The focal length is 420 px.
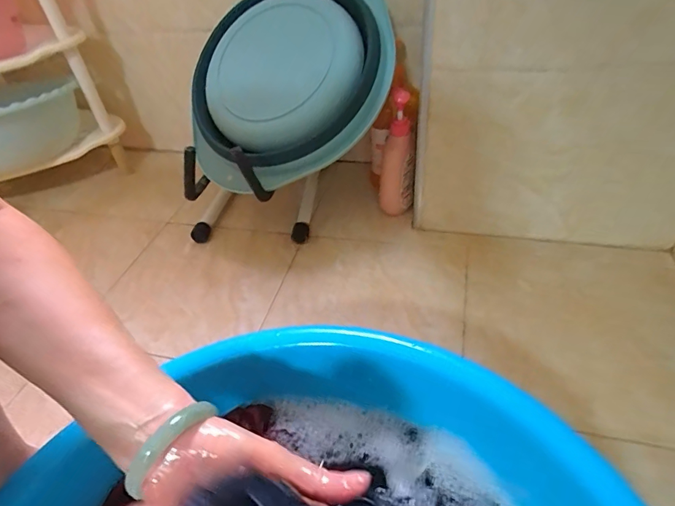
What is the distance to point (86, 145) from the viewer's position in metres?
0.95

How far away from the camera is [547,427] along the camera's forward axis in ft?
1.02

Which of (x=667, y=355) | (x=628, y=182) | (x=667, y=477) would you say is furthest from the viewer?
(x=628, y=182)

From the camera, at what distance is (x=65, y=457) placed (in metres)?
0.34

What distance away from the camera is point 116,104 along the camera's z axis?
102.2 centimetres

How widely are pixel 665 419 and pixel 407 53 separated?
2.181 feet

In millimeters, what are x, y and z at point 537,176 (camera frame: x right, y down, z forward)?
(312, -119, 650)

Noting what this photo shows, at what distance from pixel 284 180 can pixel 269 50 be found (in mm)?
234

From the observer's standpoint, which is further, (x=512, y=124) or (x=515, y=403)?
(x=512, y=124)

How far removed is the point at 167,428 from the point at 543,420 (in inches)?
10.60

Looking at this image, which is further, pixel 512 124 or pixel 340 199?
pixel 340 199

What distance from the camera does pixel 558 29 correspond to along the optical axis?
1.937 ft

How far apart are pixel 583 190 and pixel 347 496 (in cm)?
60.6

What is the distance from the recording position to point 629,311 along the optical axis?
0.59 metres

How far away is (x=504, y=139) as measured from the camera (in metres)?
0.61

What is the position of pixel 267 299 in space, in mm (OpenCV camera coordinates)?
(-113, 76, 671)

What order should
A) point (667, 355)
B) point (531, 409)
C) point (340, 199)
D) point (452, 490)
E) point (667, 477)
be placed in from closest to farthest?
point (531, 409)
point (452, 490)
point (667, 477)
point (667, 355)
point (340, 199)

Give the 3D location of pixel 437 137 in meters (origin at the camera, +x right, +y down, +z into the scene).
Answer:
(0.159, -0.183, 0.661)

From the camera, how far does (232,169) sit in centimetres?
70.2

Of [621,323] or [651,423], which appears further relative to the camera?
[621,323]

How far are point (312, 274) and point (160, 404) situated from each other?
44.2 cm

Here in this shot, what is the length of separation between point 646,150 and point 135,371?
71.3cm

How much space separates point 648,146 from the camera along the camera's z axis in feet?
1.99
